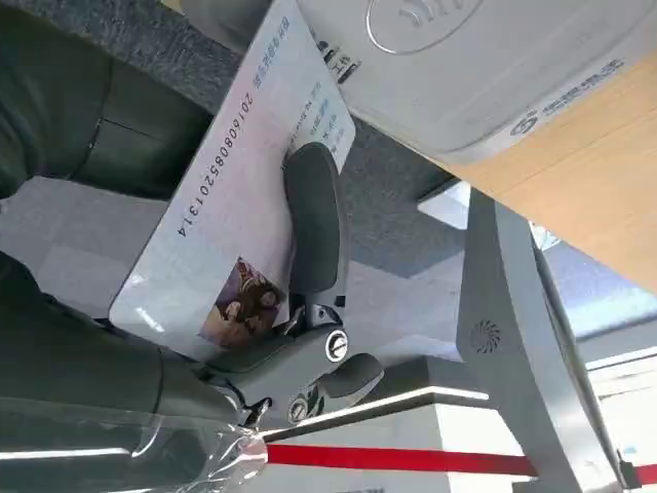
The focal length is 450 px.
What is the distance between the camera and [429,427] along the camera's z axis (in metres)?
3.195

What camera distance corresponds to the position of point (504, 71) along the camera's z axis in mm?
135

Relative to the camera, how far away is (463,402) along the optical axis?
3482 mm

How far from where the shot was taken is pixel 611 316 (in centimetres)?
302.0

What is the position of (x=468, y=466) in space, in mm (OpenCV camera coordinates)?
(302, 477, 969)

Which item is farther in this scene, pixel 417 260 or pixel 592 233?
pixel 417 260

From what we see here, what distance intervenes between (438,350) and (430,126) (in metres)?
3.416

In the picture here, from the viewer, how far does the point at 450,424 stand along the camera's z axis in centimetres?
324.7

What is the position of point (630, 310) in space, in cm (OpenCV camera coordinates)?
(194.3, 41.4, 293.6)

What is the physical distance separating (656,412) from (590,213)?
3961 mm

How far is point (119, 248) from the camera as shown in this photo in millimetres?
1713

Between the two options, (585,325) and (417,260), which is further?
(585,325)

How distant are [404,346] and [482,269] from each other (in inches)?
76.87

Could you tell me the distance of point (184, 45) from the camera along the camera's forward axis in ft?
3.216

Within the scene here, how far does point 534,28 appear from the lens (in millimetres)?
123

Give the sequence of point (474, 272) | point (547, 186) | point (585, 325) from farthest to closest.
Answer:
point (585, 325), point (474, 272), point (547, 186)

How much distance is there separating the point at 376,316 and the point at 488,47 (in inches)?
99.15

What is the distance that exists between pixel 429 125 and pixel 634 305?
10.917ft

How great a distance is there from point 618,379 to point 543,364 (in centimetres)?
294.4

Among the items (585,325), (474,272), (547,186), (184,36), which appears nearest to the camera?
(547,186)

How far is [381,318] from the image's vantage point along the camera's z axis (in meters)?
2.623

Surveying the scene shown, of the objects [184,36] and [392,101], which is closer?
[392,101]

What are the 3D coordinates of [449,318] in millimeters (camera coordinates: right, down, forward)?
(724, 438, 2718)
